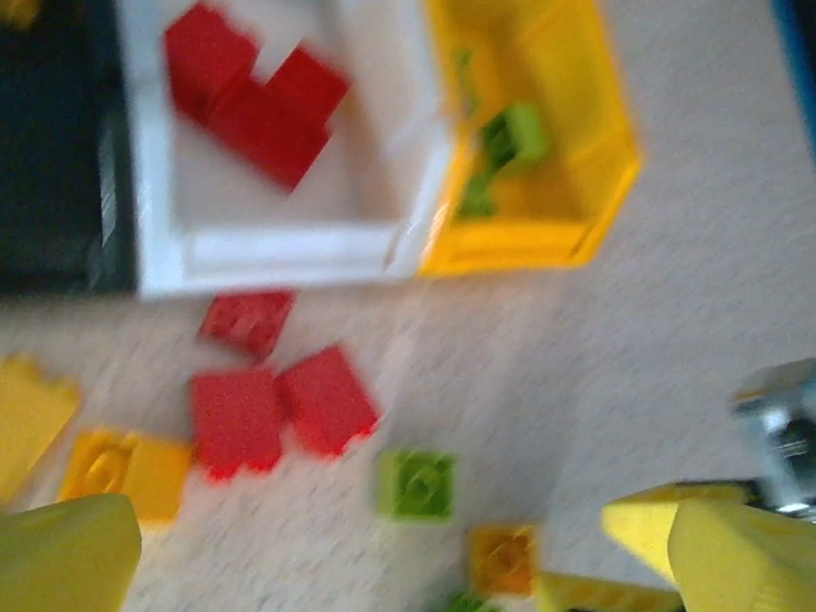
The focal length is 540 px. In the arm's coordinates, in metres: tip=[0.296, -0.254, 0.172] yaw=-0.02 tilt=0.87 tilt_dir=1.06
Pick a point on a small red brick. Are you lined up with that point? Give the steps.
Small red brick: at (331, 409)
Where the gripper would land if lowered straight down: (221, 492)
Error right in the image ≈ 0.035 m
Error up in the image ≈ 0.035 m
Image right, in the arm's axes = (cos(yaw), sin(yaw)) = (cos(-0.02), sin(-0.02)) = (1.000, -0.020)
Image up, in the arm's axes = (-sin(yaw), cos(yaw)) = (0.020, 1.000)
Move = error right · image right + error up · image up = 0.035 · (1.000, -0.020) + 0.035 · (0.020, 1.000) = (0.036, 0.034) m
Target = tip + move = (0.296, -0.254) + (0.036, 0.034) = (0.332, -0.220) m
Distance to move = √(0.036² + 0.034²) = 0.050 m
Lined up (within 0.02 m)? 0.050 ≥ 0.02, so no
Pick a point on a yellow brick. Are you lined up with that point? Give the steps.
Yellow brick: at (10, 411)
Where the gripper would land if lowered straight down: (221, 492)
Error right in the image ≈ -0.077 m
Error up in the image ≈ 0.026 m
Image right, in the arm's axes = (cos(yaw), sin(yaw)) = (cos(-0.02), sin(-0.02)) = (1.000, -0.020)
Image up, in the arm's axes = (-sin(yaw), cos(yaw)) = (0.020, 1.000)
Move = error right · image right + error up · image up = -0.077 · (1.000, -0.020) + 0.026 · (0.020, 1.000) = (-0.076, 0.028) m
Target = tip + move = (0.296, -0.254) + (-0.076, 0.028) = (0.220, -0.226) m
Distance to move = √((-0.076)² + 0.028²) = 0.081 m
Lined up (within 0.02 m)? 0.081 ≥ 0.02, so no
